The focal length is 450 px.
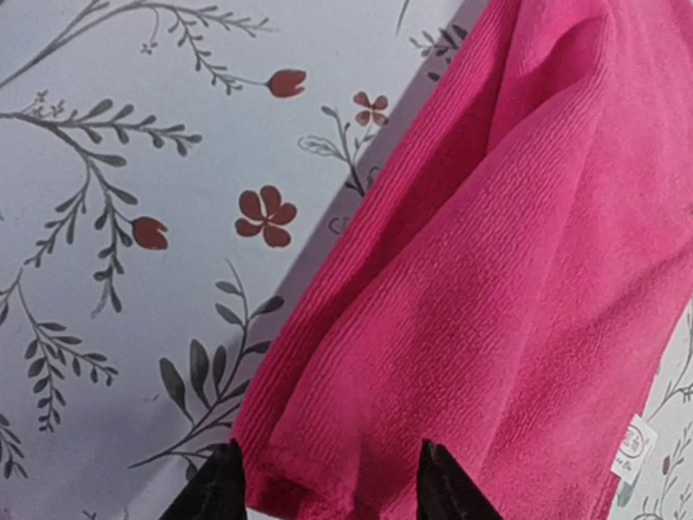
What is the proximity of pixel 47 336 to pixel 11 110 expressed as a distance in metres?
0.063

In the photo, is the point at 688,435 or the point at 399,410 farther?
the point at 688,435

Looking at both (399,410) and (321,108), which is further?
(321,108)

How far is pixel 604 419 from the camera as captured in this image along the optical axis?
0.139 metres

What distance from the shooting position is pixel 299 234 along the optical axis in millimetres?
122

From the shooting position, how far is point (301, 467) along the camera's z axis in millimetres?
99

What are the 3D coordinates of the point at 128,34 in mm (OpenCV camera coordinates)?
(-62, -64, 107)

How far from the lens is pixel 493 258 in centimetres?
10.8

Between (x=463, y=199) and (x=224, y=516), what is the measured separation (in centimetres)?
9.2

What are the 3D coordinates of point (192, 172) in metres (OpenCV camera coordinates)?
(-0.040, -0.023, 0.113)

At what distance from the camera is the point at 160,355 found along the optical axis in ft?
0.358

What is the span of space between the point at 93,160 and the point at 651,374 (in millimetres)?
205

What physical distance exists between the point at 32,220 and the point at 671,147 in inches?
9.38

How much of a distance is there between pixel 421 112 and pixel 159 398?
0.357 feet

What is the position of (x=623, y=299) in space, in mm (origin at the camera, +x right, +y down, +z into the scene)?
(99, 15, 142)

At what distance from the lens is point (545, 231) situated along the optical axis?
0.112 meters

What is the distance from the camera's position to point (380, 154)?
0.131 meters

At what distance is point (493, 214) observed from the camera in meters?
0.110

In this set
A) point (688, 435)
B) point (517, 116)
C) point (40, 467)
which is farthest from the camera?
point (688, 435)

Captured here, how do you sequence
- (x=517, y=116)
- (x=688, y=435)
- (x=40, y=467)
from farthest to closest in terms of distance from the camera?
(x=688, y=435) → (x=517, y=116) → (x=40, y=467)

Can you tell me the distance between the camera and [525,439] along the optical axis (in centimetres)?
12.7

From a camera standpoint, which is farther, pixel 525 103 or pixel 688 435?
pixel 688 435

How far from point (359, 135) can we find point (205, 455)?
10.0cm
